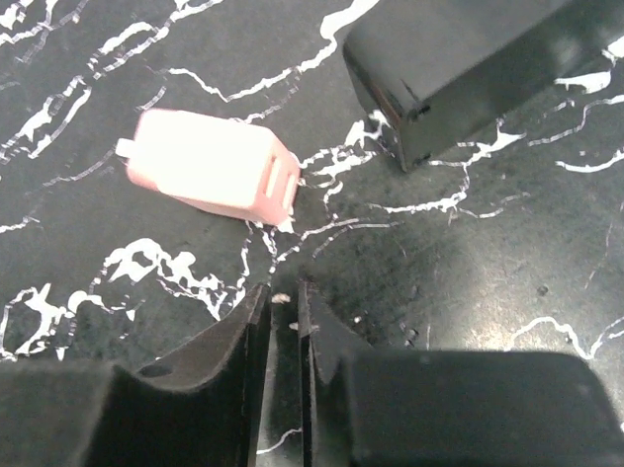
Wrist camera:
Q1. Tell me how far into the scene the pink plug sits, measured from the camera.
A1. 0.128 metres.

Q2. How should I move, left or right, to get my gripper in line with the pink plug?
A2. Left.

